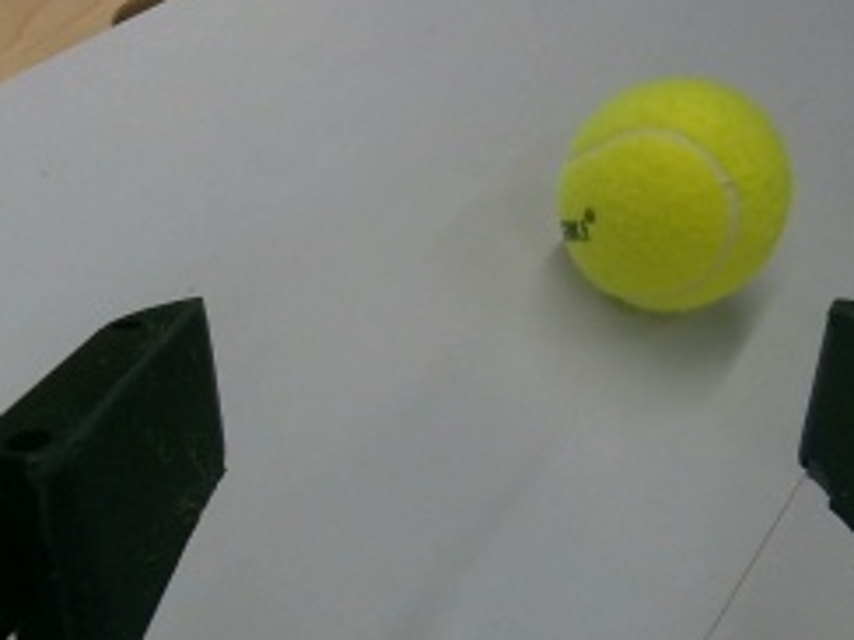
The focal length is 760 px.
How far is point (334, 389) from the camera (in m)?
0.22
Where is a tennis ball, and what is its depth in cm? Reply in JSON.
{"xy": [673, 180], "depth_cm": 19.6}
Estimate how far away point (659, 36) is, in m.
0.33
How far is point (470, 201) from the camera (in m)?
0.26
